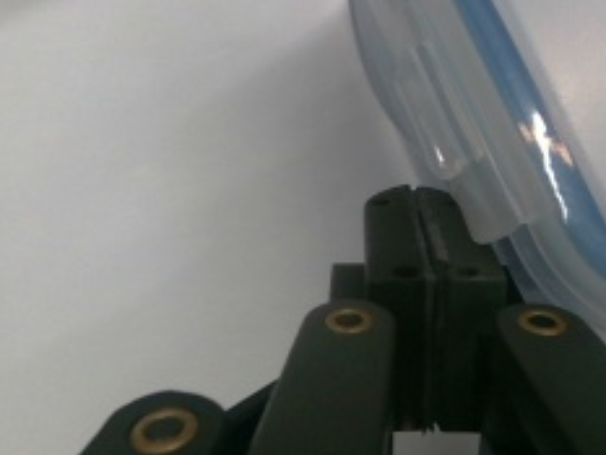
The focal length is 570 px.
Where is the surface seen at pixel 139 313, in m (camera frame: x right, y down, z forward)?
(-0.036, 0.020, 0.132)

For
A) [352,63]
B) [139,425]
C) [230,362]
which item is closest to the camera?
[139,425]

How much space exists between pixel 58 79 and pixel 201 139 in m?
0.04

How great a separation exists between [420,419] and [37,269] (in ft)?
0.32

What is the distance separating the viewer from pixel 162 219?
0.14m

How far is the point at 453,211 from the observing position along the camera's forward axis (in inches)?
4.19

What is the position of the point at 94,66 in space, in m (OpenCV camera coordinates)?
(-0.053, -0.042, 0.157)

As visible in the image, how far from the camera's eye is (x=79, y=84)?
6.12 inches

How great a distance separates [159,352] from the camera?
0.13 metres

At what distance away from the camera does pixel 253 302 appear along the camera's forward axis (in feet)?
0.43

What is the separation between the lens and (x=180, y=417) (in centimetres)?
6.5

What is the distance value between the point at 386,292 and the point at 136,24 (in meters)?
0.11

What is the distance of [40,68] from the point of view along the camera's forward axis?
0.518 feet

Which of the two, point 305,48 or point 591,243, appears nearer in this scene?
point 591,243

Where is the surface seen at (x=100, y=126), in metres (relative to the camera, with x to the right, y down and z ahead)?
(-0.050, -0.025, 0.150)

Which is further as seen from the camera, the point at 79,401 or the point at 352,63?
the point at 352,63

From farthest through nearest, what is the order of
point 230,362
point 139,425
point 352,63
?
point 352,63
point 230,362
point 139,425

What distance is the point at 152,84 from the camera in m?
0.15

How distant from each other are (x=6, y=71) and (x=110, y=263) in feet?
0.20

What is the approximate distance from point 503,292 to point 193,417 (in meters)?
0.05

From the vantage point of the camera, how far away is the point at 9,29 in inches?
6.41

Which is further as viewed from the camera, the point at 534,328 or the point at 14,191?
the point at 14,191

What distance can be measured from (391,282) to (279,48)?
0.301 feet
